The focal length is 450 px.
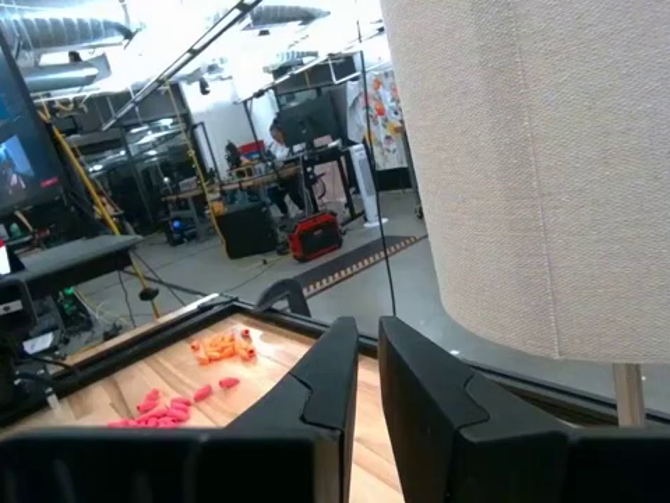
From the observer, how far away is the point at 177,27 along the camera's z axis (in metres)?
4.506

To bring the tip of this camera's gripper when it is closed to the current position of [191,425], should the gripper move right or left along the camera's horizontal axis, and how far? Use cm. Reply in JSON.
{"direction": "left", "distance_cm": 16.5}

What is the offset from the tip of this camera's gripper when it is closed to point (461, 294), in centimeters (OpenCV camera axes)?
(4.1, -0.2, 7.2)

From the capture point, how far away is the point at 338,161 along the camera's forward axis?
4.764 metres

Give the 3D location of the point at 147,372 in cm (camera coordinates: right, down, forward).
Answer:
(-27.6, 17.8, 65.8)

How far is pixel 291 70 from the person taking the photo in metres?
4.842

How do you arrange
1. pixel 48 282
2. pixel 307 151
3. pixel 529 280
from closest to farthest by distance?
1. pixel 529 280
2. pixel 48 282
3. pixel 307 151

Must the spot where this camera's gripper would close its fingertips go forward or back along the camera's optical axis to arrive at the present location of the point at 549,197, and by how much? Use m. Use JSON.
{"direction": "forward", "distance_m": 0.029}

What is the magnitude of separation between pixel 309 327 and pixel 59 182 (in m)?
0.733

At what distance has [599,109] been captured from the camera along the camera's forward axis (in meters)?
0.123

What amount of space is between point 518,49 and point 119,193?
5502 mm

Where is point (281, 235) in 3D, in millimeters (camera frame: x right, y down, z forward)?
(-549, -162, 4604)

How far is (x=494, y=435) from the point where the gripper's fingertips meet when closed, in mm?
55

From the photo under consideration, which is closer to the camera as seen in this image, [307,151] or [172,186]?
[307,151]

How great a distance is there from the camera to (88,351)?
0.777 metres

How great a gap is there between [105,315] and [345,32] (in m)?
3.717

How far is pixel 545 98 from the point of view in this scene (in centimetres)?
13.0

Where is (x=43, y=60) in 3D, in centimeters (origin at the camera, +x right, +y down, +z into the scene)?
(-296.9, -194.3, 453.5)

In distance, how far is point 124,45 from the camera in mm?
4392

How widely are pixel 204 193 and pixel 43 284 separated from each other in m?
4.124

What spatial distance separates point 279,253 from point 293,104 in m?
1.551

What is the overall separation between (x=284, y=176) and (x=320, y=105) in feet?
2.699

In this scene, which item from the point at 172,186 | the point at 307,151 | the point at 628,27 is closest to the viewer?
the point at 628,27

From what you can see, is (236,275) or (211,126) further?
(211,126)

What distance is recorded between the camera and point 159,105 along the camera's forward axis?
487.4cm

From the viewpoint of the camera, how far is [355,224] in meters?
4.957
